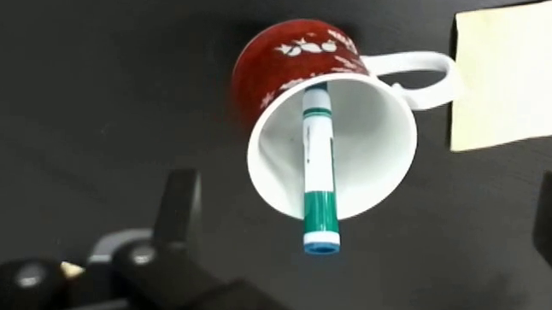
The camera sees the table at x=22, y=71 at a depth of 39 centimeters.
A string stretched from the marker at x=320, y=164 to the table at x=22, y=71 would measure 20 centimeters.
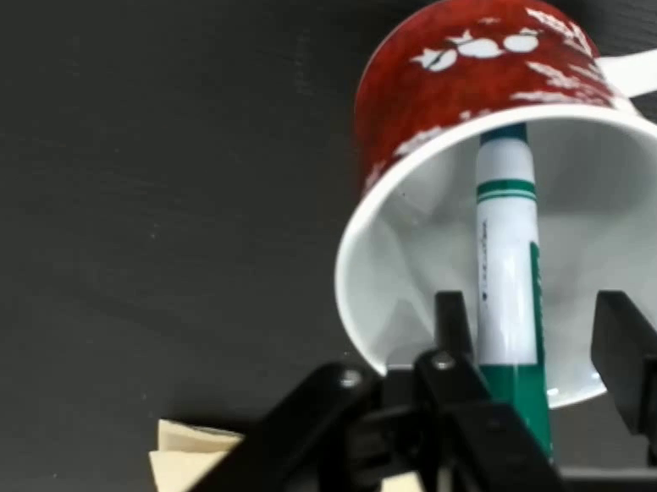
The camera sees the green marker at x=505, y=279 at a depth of 16 centimeters.
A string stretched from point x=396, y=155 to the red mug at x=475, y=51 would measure 5 centimeters.
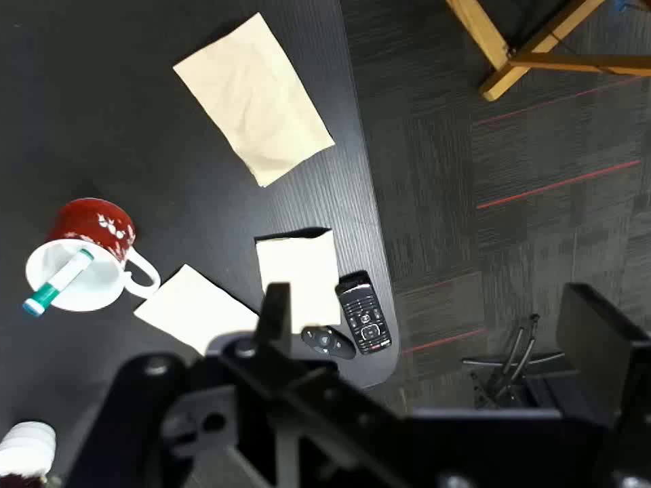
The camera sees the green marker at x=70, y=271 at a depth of 54 centimeters.
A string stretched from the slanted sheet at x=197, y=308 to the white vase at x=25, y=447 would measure 32 centimeters.
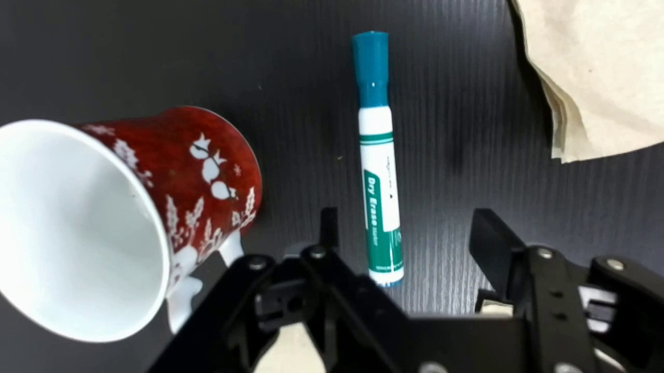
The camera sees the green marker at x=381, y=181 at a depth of 18 centimeters.
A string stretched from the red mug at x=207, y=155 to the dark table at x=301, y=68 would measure 7 centimeters.
